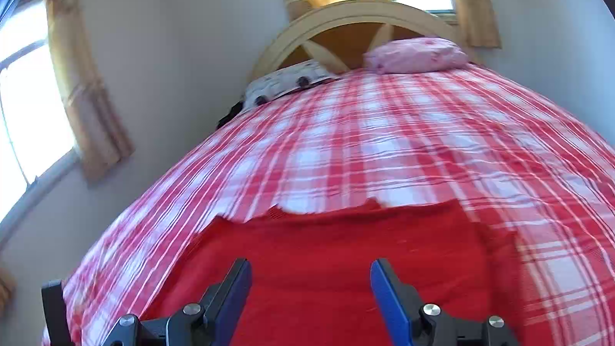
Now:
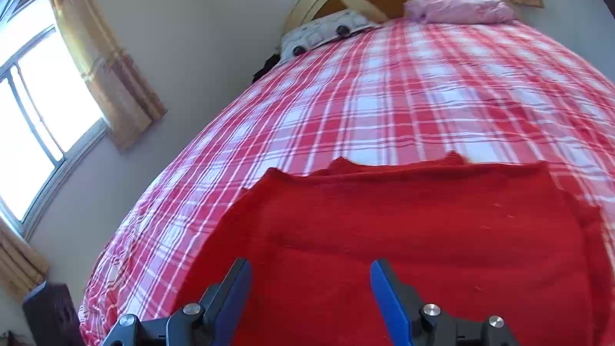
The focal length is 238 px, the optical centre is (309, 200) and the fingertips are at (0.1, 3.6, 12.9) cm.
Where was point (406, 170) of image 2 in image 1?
[326, 216]
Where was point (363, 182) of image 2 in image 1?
[291, 226]
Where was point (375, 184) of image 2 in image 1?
[301, 228]
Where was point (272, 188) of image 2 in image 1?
[217, 230]
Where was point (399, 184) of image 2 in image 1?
[321, 227]
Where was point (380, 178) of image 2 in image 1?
[306, 222]
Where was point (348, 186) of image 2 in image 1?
[277, 230]
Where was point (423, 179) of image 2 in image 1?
[342, 222]
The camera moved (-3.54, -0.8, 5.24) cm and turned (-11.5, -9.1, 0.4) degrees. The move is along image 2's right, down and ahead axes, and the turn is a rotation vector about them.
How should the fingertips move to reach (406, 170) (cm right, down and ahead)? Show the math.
Match in image 1: (326, 216)
Lens distortion: too large to triangulate
Depth by eye ≈ 23.3 cm
Right of the camera ≈ 10.1 cm
Down from the camera ≈ -3.1 cm
From the fingertips = (right, down, depth) − fingertips = (10.1, -3.1, 23.3) − (0.1, 3.6, 12.9) = (10.0, -6.7, 10.4) cm
If I closed now, would that point be between the fingertips? no
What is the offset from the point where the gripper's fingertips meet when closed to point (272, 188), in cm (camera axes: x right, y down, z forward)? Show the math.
Match in image 1: (217, 230)
Lens distortion: too large to triangulate
Depth by eye ≈ 30.9 cm
Right of the camera ≈ -5.0 cm
Down from the camera ≈ -1.6 cm
From the fingertips = (right, down, depth) − fingertips = (-5.0, -1.6, 30.9) − (0.1, 3.6, 12.9) = (-5.1, -5.2, 18.0) cm
If I closed now, would that point be between the fingertips? no
